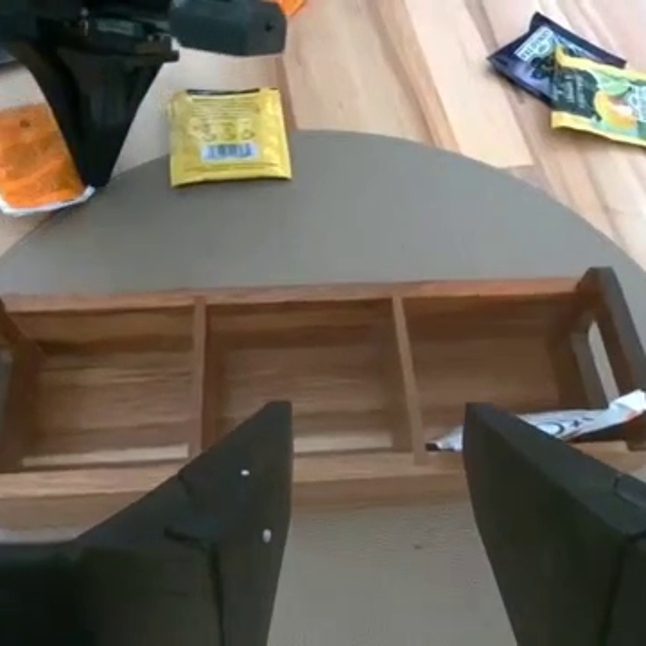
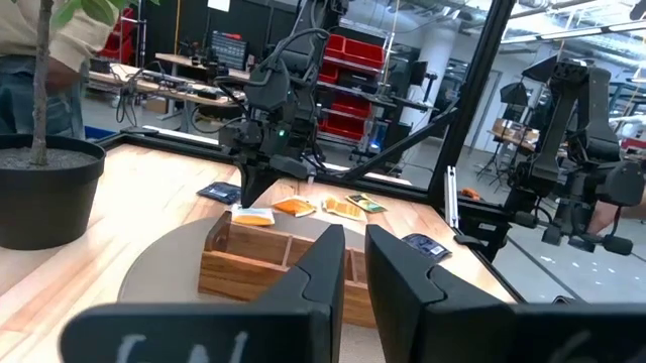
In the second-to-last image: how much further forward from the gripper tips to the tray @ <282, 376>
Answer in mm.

About 137 mm

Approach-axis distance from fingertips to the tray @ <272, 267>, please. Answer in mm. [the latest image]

About 190 mm

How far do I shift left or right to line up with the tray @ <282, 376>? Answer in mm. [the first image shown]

Left by 32 mm

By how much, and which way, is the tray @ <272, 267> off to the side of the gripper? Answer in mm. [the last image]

Left by 65 mm

